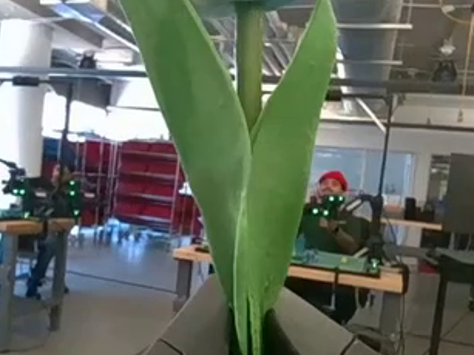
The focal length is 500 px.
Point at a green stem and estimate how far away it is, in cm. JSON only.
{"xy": [250, 50], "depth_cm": 8.9}
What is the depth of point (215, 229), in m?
0.090
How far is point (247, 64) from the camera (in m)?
0.089
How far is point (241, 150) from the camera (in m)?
0.088
